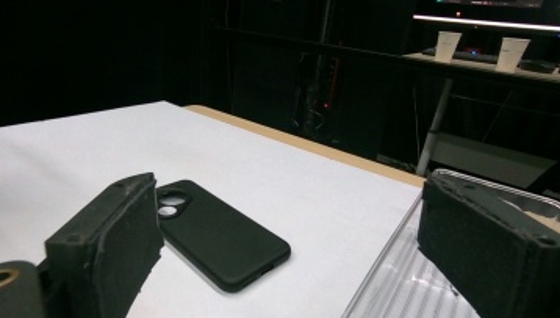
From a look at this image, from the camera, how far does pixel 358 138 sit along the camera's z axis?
1.939 meters

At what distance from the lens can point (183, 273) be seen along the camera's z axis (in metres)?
0.264

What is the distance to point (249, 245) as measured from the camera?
0.292 meters

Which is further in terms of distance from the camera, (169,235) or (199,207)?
(199,207)

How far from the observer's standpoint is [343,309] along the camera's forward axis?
0.252 metres

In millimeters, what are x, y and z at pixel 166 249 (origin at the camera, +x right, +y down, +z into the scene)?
(-98, 79, 285)

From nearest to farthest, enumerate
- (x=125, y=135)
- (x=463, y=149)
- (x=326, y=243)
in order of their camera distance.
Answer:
(x=326, y=243)
(x=125, y=135)
(x=463, y=149)

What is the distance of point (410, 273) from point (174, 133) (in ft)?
1.313

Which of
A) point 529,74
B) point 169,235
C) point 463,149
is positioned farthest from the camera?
point 463,149

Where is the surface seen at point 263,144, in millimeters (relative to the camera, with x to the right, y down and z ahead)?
(-27, -22, 541)

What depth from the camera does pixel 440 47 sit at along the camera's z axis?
4.186 feet

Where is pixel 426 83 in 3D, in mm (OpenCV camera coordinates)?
(733, -377, 1770)

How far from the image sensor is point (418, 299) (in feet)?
0.884

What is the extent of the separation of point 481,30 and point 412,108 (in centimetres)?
47.6

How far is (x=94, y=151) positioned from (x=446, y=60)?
1.240 m

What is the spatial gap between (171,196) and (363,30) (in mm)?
1678

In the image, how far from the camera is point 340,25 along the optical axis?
191.8 centimetres

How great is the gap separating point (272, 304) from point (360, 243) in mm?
122

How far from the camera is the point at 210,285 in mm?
255

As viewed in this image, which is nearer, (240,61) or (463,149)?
(463,149)

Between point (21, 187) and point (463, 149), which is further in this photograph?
point (463, 149)

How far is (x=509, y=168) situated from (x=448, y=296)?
5.031 feet

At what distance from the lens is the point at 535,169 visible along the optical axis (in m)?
1.492
